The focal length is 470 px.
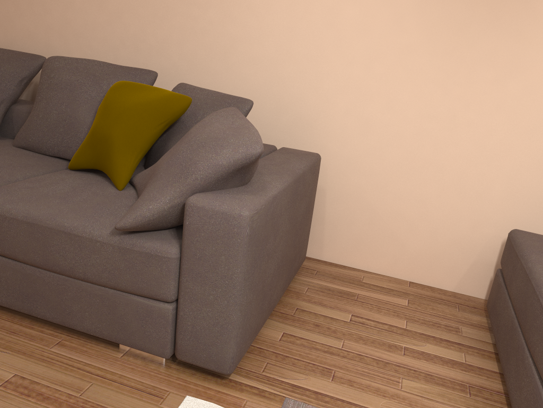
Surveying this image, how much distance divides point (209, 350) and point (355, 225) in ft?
4.91

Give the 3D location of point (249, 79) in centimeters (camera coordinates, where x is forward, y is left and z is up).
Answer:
(300, 14, 79)

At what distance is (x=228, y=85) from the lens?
305 cm

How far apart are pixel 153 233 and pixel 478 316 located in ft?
6.28

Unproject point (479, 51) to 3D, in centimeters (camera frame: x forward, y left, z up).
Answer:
(257, -114, 83)

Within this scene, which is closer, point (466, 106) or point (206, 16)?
point (466, 106)

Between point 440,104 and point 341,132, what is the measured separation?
1.95 ft

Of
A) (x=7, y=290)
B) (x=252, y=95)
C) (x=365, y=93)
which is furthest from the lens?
(x=252, y=95)

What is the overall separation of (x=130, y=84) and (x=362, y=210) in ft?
5.16

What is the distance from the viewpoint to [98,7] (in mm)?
3184

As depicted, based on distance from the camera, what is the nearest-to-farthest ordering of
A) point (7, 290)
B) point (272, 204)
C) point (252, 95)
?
point (272, 204) → point (7, 290) → point (252, 95)

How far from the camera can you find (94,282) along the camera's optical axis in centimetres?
192

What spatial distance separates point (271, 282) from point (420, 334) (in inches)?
34.6

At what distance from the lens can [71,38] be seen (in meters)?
3.31

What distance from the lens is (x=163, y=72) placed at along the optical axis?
3165 mm

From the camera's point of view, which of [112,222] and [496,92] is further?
[496,92]

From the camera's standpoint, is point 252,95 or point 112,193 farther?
point 252,95

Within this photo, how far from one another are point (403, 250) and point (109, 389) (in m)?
1.93

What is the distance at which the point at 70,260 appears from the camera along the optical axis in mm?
1918

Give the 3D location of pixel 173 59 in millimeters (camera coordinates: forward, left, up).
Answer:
(3116, 648, 958)

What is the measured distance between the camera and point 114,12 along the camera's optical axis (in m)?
3.16

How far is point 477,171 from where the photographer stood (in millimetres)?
2728

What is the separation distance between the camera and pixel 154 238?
1.83 m
